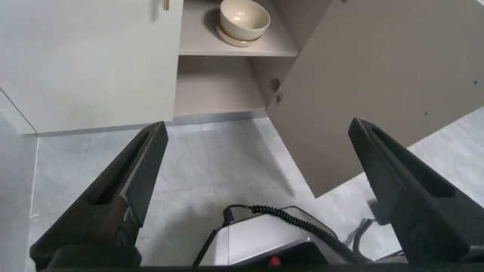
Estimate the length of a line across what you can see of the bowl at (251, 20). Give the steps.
Real span ~ 14.4 cm
Edge pixels: (220, 20), (270, 20)
Span in pixels = 270 - 220 = 50 px
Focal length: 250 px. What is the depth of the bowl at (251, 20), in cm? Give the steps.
Depth = focal length * real span / span in pixels = 250 * 14.4 / 50 = 72.0 cm
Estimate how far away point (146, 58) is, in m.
0.61
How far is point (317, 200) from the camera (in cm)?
104.1
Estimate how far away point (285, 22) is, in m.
0.85
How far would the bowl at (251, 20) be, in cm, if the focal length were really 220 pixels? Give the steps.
Depth = focal length * real span / span in pixels = 220 * 14.4 / 50 = 63.4 cm
